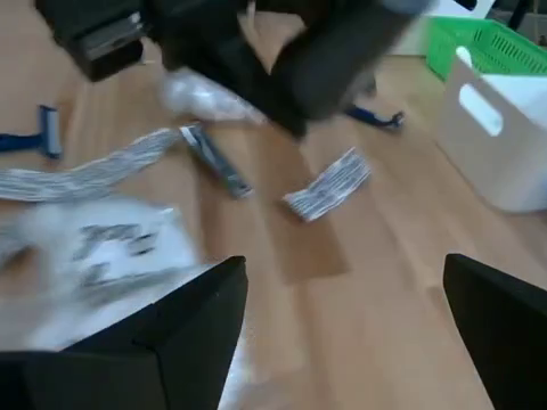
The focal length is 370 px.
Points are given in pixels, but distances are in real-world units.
Euclidean pixel (202, 331)–pixel (484, 378): 6.6 cm.
depth to pixel (475, 254): 24.5 cm.
farther from viewpoint pixel (202, 331) vs pixel (95, 158): Pixel (95, 158).
closer one (pixel (410, 140), pixel (260, 358)): Pixel (260, 358).
farther target (pixel (109, 287), pixel (484, 378)): Pixel (109, 287).
3D distance between pixel (109, 287) and pixel (475, 254): 22.6 cm.
